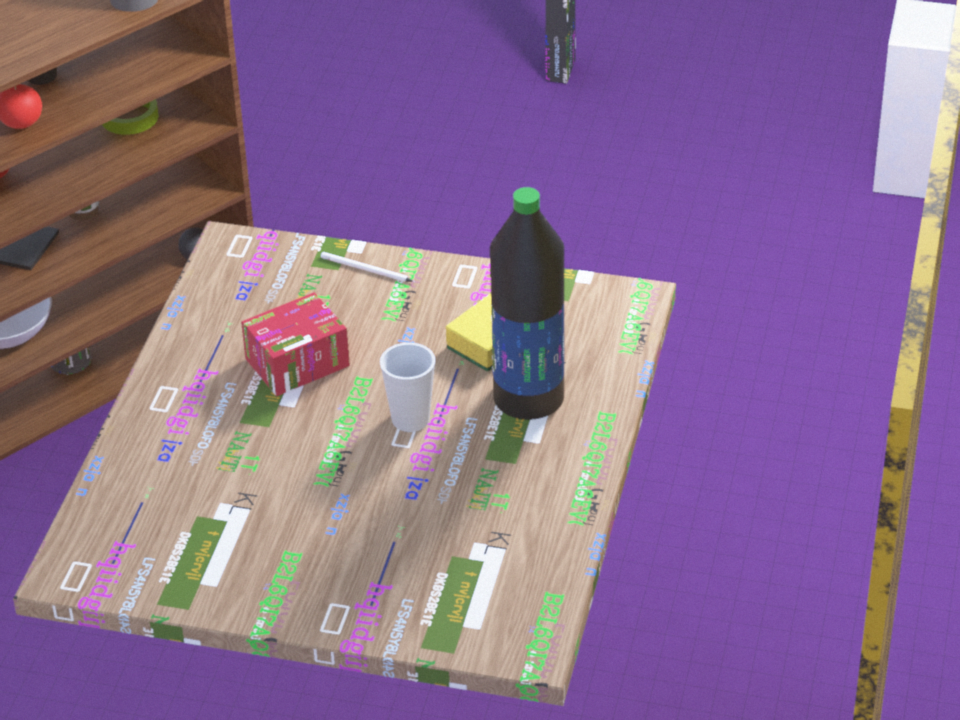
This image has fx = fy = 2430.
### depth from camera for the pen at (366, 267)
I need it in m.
3.2 meters

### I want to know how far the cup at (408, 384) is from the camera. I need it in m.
2.9 meters

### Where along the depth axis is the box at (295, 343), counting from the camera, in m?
3.0 meters

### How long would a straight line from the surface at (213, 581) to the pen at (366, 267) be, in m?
0.6 meters

